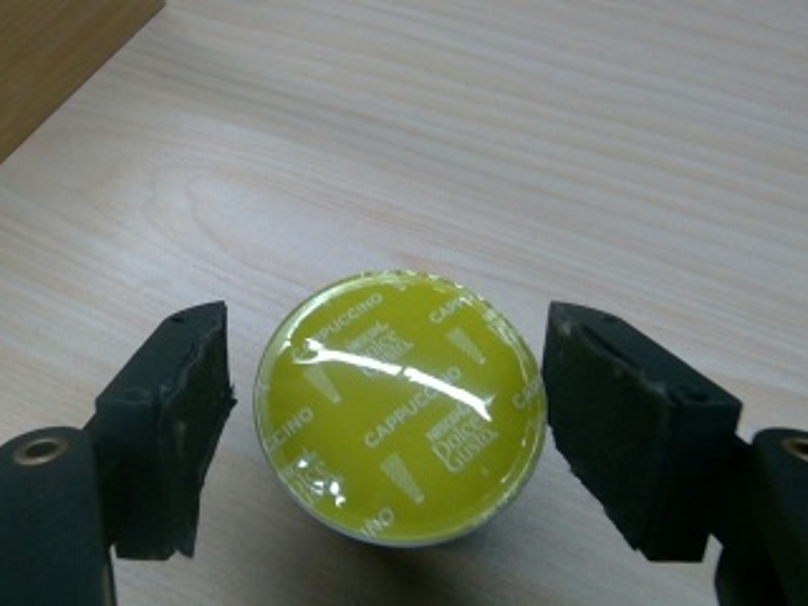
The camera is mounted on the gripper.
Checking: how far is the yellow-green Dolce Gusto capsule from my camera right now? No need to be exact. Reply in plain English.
Somewhere near 8 cm.
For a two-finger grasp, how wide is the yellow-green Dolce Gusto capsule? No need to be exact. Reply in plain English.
4 cm, roughly.
